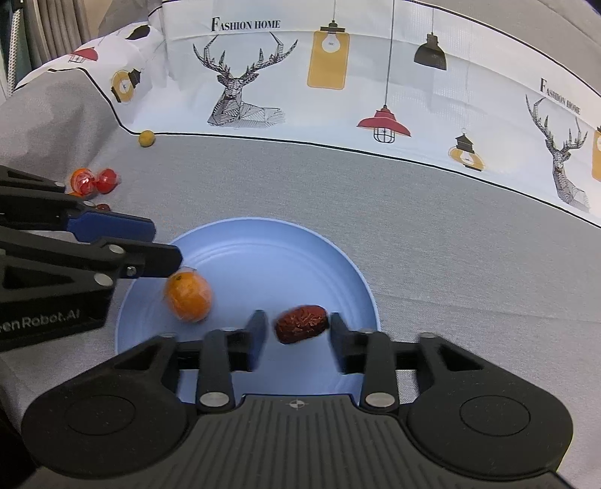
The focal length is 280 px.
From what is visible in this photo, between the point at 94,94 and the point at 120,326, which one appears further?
the point at 94,94

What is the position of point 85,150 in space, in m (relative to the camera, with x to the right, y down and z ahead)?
(-0.322, -0.154, 0.315)

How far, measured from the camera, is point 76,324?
0.221 feet

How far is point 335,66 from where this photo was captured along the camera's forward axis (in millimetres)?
375

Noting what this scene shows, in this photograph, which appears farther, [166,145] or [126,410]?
[166,145]

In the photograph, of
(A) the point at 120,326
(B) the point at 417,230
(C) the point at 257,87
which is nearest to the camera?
(A) the point at 120,326

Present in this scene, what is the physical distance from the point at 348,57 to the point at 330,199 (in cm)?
26.8

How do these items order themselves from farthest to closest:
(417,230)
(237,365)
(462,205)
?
1. (462,205)
2. (417,230)
3. (237,365)

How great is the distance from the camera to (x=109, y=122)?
0.341 metres

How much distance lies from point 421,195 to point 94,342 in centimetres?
37.6

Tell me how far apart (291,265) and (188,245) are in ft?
0.301

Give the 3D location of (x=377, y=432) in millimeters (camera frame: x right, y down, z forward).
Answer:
(16, 36, 46)

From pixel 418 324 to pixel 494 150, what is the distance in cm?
34.7

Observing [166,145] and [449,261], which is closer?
[449,261]

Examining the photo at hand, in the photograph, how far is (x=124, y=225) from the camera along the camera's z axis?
0.139 m

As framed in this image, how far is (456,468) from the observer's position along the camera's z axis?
0.108 ft

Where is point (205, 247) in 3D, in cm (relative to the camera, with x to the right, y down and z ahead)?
(-8.2, -0.4, 23.9)

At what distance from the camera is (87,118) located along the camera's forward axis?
29.9cm

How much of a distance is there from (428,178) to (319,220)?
0.165 metres

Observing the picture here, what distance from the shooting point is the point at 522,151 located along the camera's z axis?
1.137 ft

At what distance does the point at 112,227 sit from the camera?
0.133 metres

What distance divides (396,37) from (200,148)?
355 mm

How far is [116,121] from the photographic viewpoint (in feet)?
1.166
